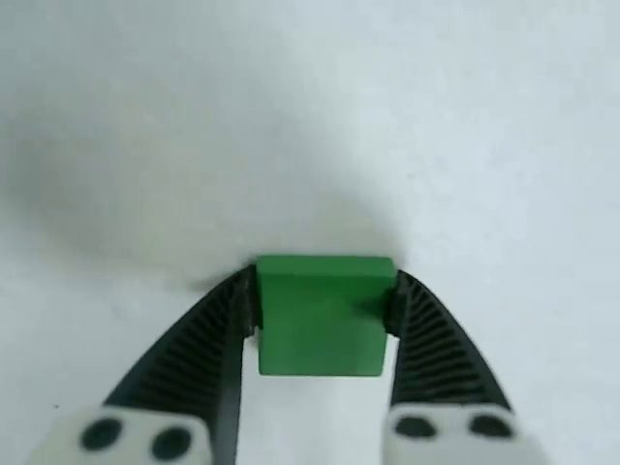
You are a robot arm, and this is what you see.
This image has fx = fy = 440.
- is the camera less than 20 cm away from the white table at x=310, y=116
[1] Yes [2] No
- [1] Yes
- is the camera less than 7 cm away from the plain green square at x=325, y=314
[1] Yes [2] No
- [2] No
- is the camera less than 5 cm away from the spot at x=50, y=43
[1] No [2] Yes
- [1] No
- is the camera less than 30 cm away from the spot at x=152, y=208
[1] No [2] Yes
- [2] Yes
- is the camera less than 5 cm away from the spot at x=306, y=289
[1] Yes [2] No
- [2] No
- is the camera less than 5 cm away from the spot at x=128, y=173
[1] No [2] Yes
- [1] No
